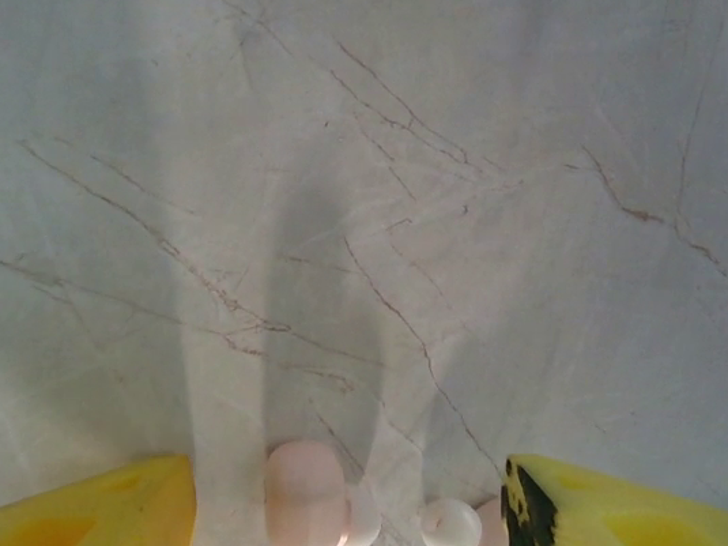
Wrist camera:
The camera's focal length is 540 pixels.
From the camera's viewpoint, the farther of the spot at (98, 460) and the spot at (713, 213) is the spot at (713, 213).
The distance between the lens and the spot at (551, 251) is 11.1cm.
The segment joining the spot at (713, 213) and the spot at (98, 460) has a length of 13.8cm.
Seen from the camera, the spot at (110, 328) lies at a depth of 8.2cm.
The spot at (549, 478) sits 7.9cm from the camera.
